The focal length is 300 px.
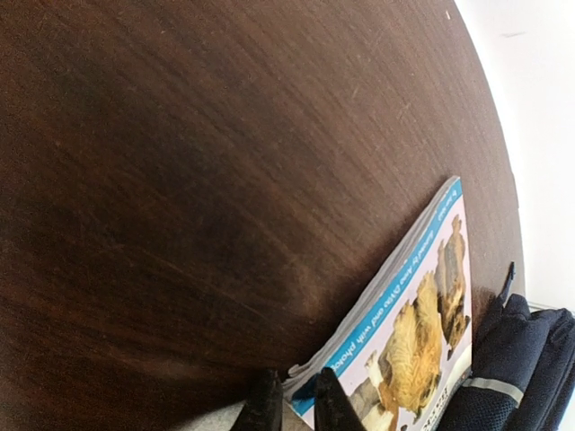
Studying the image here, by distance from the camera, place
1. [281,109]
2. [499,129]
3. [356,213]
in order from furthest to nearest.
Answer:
[499,129] → [356,213] → [281,109]

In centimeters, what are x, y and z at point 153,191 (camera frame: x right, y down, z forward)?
(-3.3, -0.8, 6.5)

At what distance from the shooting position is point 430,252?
0.142 metres

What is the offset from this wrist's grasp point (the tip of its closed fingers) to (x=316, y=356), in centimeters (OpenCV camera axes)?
(0.7, -0.6, 0.7)

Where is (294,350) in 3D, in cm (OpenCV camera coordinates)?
(0.0, 4.4, 10.0)

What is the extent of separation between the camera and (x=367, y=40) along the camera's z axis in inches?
4.16

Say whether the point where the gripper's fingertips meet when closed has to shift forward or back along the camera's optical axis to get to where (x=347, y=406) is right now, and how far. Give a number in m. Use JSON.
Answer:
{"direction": "back", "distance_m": 0.025}

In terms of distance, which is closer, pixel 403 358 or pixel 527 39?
pixel 403 358

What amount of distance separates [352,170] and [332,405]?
0.254ft

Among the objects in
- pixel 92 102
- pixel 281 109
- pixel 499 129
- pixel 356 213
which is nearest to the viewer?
pixel 92 102

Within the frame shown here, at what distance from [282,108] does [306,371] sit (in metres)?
0.087

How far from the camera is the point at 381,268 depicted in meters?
0.124

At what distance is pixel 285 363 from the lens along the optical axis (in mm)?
98

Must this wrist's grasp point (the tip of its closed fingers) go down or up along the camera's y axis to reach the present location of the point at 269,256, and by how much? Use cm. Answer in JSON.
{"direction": "up", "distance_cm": 4.4}

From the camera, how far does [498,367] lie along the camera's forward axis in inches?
8.83

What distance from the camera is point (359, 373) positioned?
4.33 inches

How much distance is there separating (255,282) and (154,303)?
3.0 centimetres

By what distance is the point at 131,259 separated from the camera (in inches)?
2.48

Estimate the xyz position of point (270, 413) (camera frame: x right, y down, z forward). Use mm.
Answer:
(-6, 50, 69)

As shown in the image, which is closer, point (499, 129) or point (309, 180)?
point (309, 180)

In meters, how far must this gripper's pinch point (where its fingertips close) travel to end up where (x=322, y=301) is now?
0.030

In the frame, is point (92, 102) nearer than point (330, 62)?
Yes

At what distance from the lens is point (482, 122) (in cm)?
20.6

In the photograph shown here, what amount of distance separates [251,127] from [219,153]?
0.039 feet

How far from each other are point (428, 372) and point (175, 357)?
0.161m

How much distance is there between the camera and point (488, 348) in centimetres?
25.4

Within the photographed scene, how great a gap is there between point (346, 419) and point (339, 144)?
0.084 m
